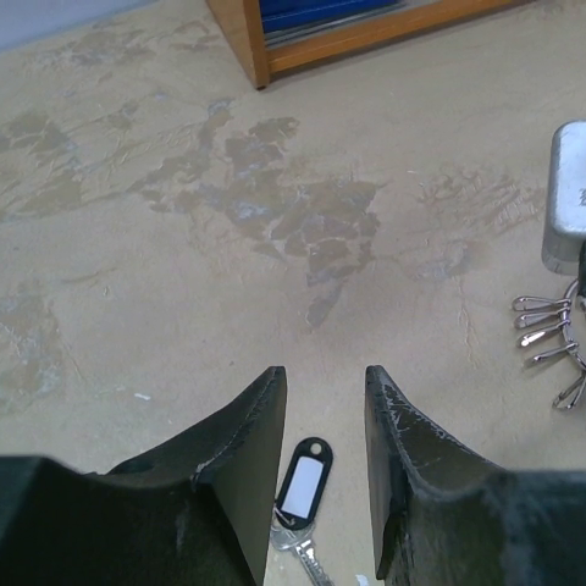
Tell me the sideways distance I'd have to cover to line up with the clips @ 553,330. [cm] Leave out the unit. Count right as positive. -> 13.7
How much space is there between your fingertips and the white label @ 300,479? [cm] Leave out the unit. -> 13.2
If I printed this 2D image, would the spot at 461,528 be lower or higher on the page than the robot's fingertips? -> lower
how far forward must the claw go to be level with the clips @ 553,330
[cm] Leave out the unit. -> 10.5
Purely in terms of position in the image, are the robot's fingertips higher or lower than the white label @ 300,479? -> higher
